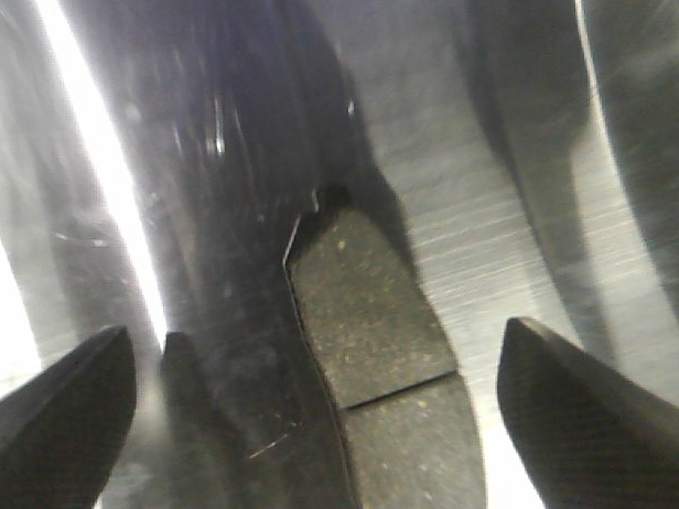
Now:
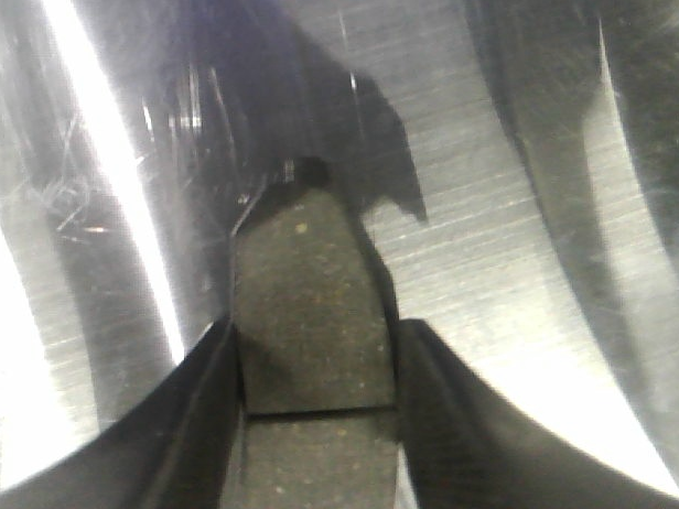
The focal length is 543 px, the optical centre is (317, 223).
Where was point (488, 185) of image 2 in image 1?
[471, 207]
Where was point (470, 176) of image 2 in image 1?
[454, 200]
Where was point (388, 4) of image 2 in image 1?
[384, 54]
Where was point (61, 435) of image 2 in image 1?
hidden
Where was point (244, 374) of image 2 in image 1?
on the gripper
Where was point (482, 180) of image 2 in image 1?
[465, 202]
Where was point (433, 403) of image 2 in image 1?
on the gripper
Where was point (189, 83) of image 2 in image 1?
[214, 119]
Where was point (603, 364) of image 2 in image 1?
hidden
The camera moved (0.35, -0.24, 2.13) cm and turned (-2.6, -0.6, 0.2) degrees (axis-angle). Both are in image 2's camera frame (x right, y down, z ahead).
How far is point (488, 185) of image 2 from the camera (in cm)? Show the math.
Same point in image 1: (471, 207)
Lens distortion: small
With the camera's turn undone = (471, 207) rotated by (2.6, 0.6, -0.2) degrees = (477, 182)
Disparity in x = 477 − 488 = -11 px
Pixels from centre = 477 − 317 = 160 px
Depth = (focal length × move right − pixels from centre × move ahead) ÷ disparity = (543 × 0.35 − 160 × 2.13) ÷ (-11) = (190.05 − 340.8) ÷ (-11) = -150.75 ÷ (-11) = 13.7 cm
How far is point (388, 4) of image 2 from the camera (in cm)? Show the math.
Same point in image 1: (384, 54)
Lens distortion: small
With the camera's turn undone = (384, 54) rotated by (2.6, 0.6, -0.2) degrees = (390, 26)
Disparity in y = 26 − 4 = 22 px
Pixels from centre = 26 − 223 = -197 px
Depth = (focal length × move down − pixels from centre × move ahead) ÷ disparity = (543 × (-0.24) − (-197) × 2.13) ÷ 22 = (-130.32 − (-419.61)) ÷ 22 = 289.29 ÷ 22 = 13.1 cm
